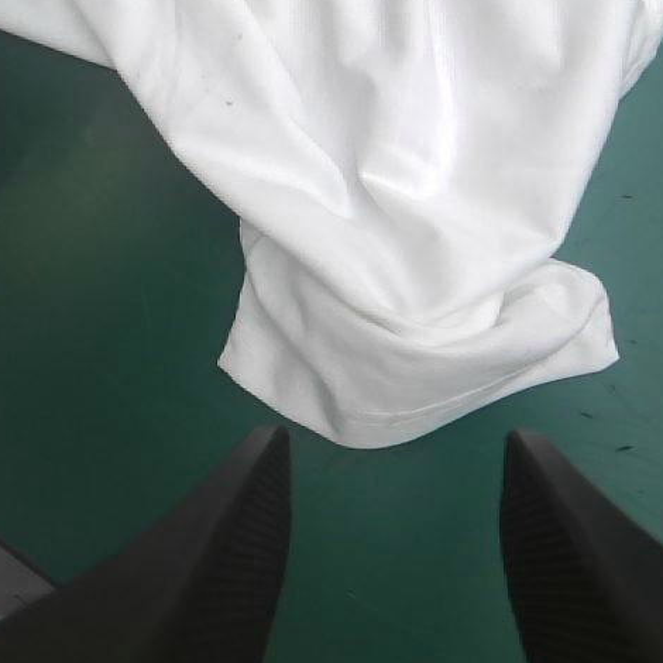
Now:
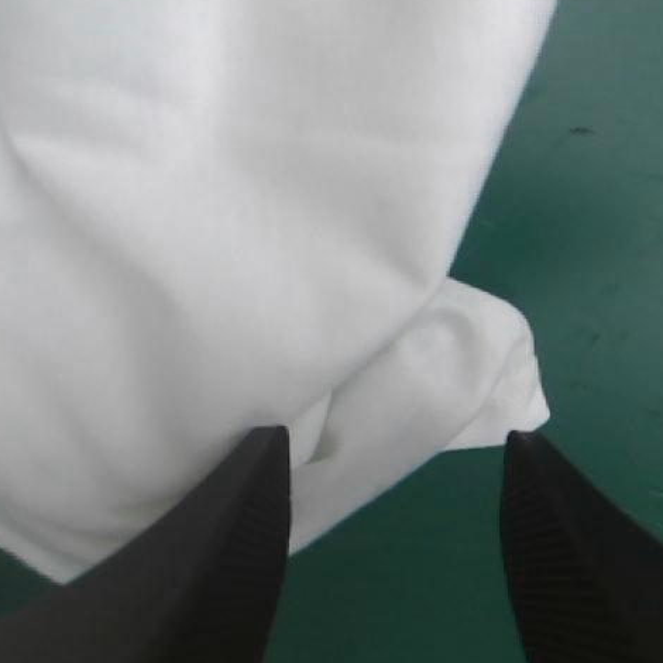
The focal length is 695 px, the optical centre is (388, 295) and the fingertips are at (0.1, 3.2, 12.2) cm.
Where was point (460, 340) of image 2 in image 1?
[569, 291]
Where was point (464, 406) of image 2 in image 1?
[572, 324]
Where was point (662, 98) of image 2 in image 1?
out of view
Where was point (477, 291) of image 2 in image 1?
[575, 267]
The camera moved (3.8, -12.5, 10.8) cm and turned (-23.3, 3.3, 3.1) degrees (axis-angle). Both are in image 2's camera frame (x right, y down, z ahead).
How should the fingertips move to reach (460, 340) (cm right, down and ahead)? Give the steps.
Same point in image 1: (569, 291)
Lens distortion: small
Without the rotation = (569, 291) rotated by (23.3, -3.3, -3.1) degrees = (532, -17)
Shift in y = -17 - 340 = -357 px
Pixels from centre = -17 - 295 = -312 px
Depth = (focal length * move down - pixels from centre * move ahead) / shift = (695 * (-12.5) - (-312) * 10.8) / (-357) = (-8687.5 - (-3369.6)) / (-357) = -5317.9 / (-357) = 14.9 cm
Right of the camera = (x - centre x) * depth / focal length = (460 - 388) * 14.9 / 695 = 1.5 cm
Down from the camera = (y - centre y) * depth / focal length = (340 - 295) * 14.9 / 695 = 1.0 cm
From the fingertips = (right, down, depth) - fingertips = (1.5, 1.0, 14.9) - (0.1, 3.2, 12.2) = (1.4, -2.2, 2.7) cm
If I closed now, would that point be between the fingertips? no
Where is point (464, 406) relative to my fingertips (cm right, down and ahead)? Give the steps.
Same point in image 1: (572, 324)
Lens distortion: small
Without the rotation = (572, 324) rotated by (23.3, -3.3, -3.1) degrees = (534, 21)
Shift in y = 21 - 406 = -385 px
Pixels from centre = 21 - 295 = -274 px
Depth = (focal length * move down - pixels from centre * move ahead) / shift = (695 * (-12.5) - (-274) * 10.8) / (-385) = (-8687.5 - (-2959.2)) / (-385) = -5728.3 / (-385) = 14.9 cm
Right of the camera = (x - centre x) * depth / focal length = (464 - 388) * 14.9 / 695 = 1.6 cm
Down from the camera = (y - centre y) * depth / focal length = (406 - 295) * 14.9 / 695 = 2.4 cm
From the fingertips = (right, down, depth) - fingertips = (1.6, 2.4, 14.9) - (0.1, 3.2, 12.2) = (1.5, -0.8, 2.7) cm
If I closed now, would that point be between the fingertips? no
